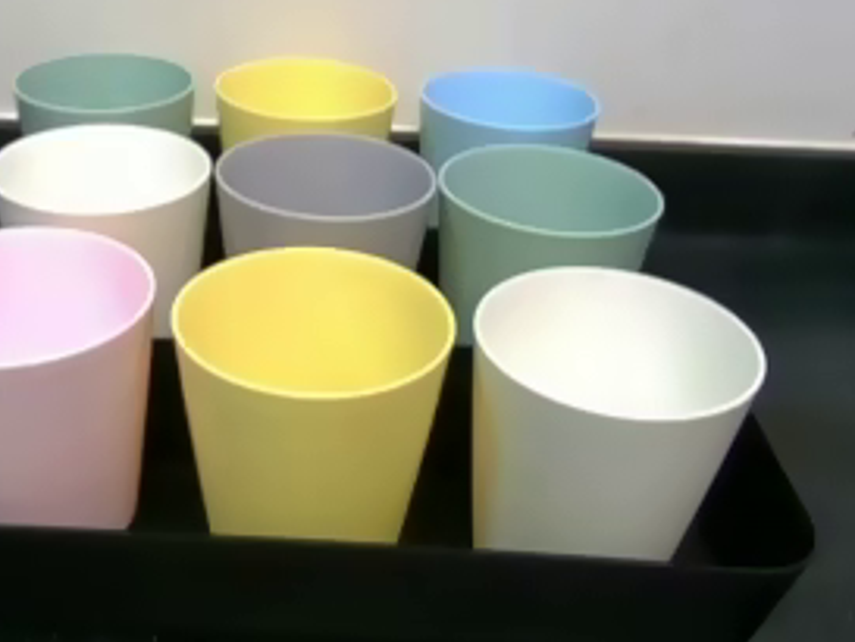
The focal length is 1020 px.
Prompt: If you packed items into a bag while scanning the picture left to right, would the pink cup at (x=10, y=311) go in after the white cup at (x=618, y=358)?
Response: no

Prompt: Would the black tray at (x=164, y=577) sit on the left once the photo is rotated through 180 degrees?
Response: no

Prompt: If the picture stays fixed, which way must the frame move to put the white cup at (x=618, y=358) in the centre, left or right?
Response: right

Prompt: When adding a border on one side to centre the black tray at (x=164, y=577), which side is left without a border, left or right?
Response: right

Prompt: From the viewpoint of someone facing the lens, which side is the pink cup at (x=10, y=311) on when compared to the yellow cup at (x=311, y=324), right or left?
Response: right

